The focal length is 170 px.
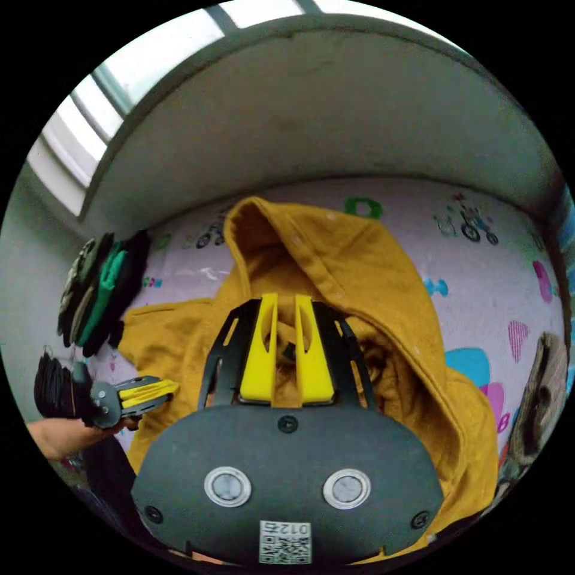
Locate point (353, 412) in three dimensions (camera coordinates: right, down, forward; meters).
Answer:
(0.022, 0.040, 0.046)

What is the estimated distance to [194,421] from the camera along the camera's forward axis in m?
0.041

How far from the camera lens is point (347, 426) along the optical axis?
0.042m

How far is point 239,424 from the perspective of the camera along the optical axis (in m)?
0.042

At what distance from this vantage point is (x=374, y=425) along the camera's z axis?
4.1cm

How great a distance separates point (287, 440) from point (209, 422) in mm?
25

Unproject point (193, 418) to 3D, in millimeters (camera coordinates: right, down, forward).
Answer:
(-32, 42, 42)

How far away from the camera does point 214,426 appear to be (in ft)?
0.133

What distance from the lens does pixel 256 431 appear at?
0.041 metres

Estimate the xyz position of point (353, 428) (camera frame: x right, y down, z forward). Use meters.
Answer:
(0.021, 0.043, 0.041)

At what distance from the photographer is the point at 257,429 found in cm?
4.2

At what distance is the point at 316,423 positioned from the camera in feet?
0.143

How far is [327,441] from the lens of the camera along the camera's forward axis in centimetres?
3.8
